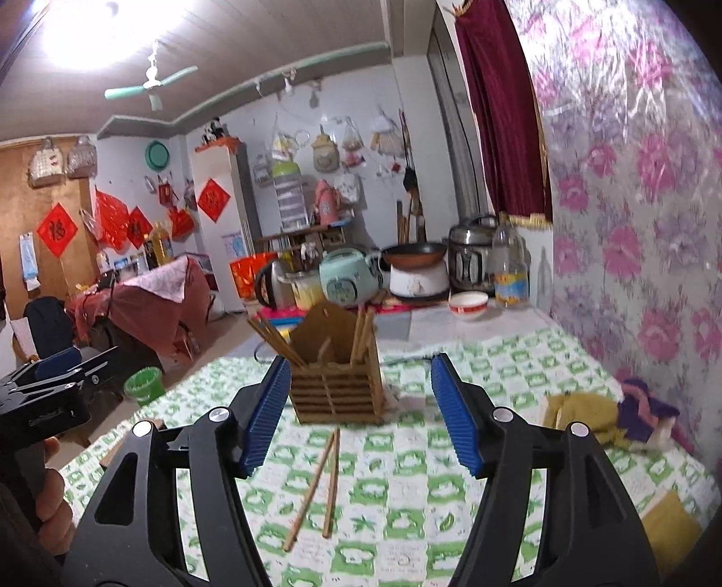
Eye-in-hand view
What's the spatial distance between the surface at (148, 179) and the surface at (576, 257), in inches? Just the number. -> 136
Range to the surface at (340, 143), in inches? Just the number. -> 92
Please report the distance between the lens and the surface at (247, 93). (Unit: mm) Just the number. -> 2055
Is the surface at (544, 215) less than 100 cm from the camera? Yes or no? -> yes
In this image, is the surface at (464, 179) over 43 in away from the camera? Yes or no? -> yes
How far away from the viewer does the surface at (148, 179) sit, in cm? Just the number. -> 217
